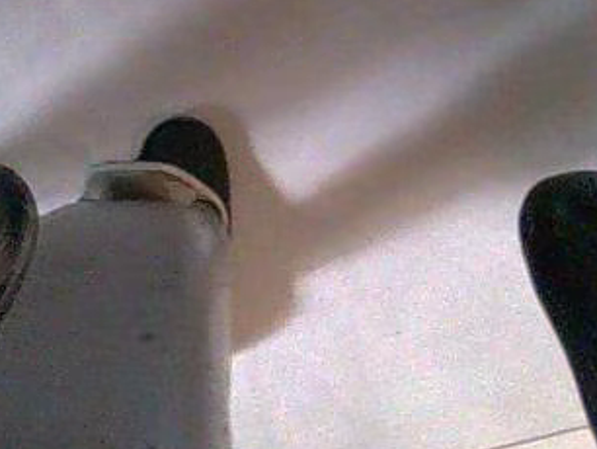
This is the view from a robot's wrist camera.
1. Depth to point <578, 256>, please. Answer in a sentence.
From the lens, point <578, 256> is about 0.095 m away.
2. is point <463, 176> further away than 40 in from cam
no
